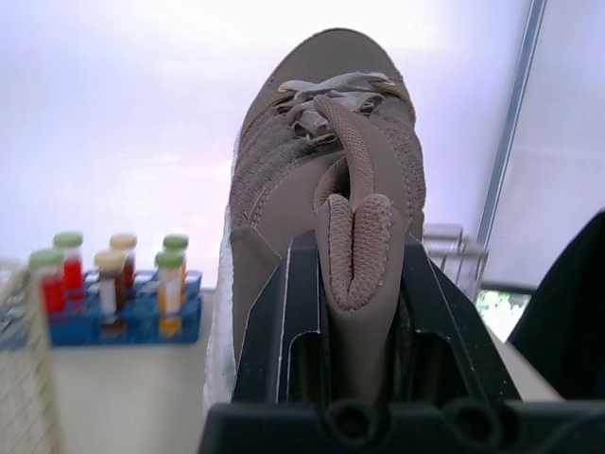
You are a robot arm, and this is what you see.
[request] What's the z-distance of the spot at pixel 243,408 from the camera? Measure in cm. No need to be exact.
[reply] Along the camera's viewing axis, the spot at pixel 243,408 is 5 centimetres out.
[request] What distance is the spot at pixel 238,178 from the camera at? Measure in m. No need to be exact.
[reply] From where the picture was taken, the spot at pixel 238,178 is about 0.13 metres away.
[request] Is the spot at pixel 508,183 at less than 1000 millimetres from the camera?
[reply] Yes.
